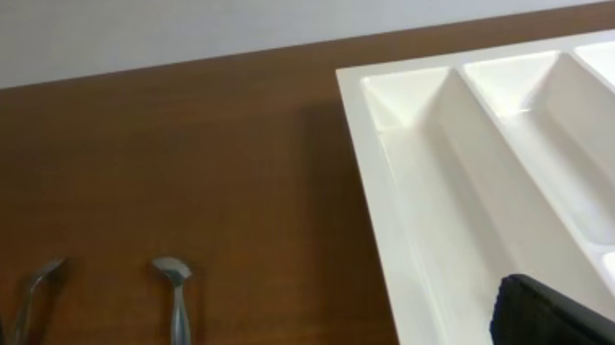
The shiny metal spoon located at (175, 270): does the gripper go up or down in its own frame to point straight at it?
Down.
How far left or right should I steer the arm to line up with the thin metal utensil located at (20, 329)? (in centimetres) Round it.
Left by 14 cm.
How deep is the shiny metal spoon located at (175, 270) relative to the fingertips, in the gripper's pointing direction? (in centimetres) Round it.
~19 cm.
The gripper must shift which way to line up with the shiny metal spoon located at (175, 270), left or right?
Left.
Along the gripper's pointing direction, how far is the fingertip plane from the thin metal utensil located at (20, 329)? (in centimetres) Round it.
~15 cm.
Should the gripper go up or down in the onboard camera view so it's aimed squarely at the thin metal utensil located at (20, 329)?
Down.
